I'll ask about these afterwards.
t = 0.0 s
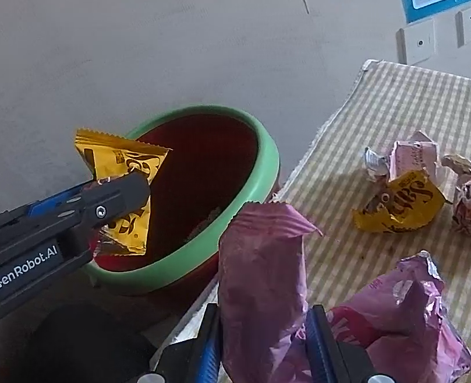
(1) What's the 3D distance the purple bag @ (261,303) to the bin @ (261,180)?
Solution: About 211 millimeters.
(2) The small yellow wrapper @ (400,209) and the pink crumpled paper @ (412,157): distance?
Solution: About 45 millimeters.
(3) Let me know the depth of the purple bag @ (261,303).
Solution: About 107 millimeters.
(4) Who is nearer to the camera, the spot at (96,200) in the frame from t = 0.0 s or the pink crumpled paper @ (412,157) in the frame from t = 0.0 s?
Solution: The spot at (96,200) in the frame from t = 0.0 s.
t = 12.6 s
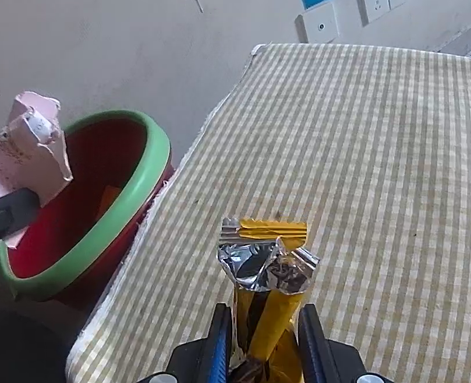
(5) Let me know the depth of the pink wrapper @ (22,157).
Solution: About 149 millimeters.
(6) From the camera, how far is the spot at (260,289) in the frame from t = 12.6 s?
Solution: About 98 millimeters.
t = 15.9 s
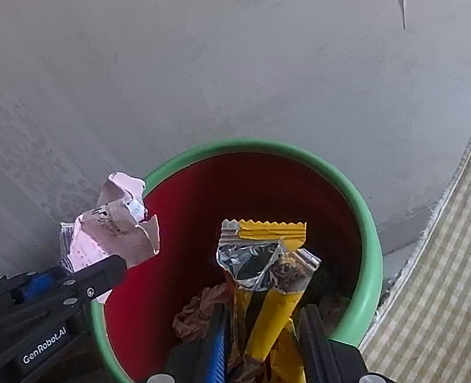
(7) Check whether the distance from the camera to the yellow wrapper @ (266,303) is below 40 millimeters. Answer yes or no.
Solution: No.
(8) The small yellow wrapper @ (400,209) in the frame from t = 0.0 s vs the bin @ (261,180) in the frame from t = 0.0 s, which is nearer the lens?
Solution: The small yellow wrapper.
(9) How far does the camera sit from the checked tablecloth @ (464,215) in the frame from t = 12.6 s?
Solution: About 215 millimeters.
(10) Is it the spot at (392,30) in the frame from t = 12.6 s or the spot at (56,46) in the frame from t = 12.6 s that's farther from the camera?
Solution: The spot at (392,30) in the frame from t = 12.6 s.
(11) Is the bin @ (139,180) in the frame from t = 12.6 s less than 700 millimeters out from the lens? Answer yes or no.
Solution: Yes.
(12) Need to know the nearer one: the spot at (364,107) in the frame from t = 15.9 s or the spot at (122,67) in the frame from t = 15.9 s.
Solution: The spot at (122,67) in the frame from t = 15.9 s.
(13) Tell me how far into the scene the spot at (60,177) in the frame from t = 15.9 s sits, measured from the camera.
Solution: About 409 millimeters.
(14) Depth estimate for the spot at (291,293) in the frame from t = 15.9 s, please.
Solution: About 98 millimeters.
